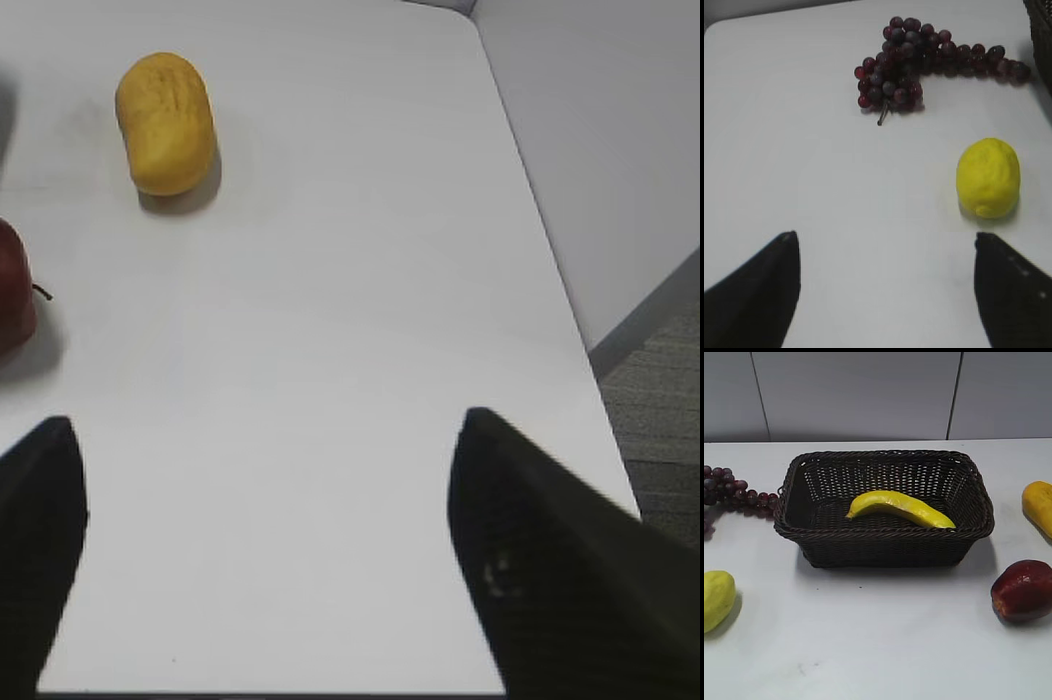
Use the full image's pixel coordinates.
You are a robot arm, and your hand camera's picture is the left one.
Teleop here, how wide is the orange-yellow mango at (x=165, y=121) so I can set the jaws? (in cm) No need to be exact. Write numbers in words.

six centimetres

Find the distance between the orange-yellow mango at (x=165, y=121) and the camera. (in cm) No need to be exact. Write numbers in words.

forty-seven centimetres

